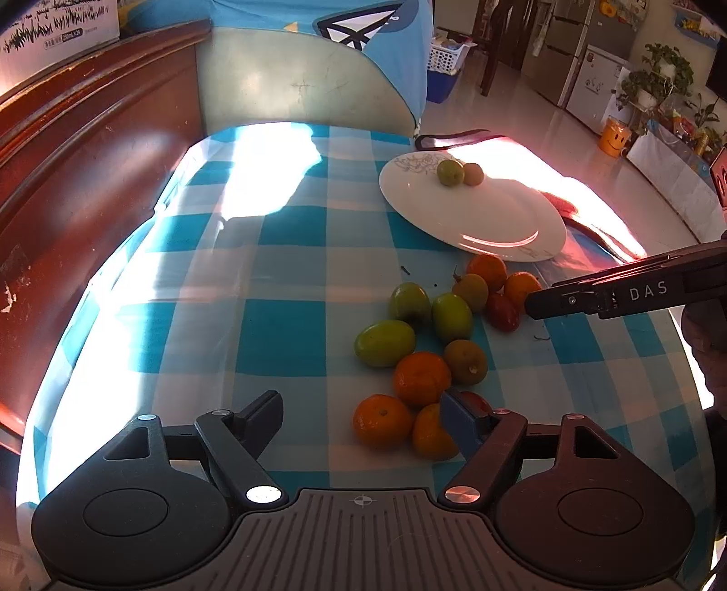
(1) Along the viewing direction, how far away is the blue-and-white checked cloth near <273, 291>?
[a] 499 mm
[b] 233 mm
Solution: b
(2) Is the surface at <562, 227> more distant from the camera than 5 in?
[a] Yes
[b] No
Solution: a
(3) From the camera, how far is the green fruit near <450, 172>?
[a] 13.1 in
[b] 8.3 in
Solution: a
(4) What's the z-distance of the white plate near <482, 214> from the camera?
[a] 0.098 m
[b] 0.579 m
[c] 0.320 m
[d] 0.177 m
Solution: c
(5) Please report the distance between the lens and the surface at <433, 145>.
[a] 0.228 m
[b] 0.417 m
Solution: b
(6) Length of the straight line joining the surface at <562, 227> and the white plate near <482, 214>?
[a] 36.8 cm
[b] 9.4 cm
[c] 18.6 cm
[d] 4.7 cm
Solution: b
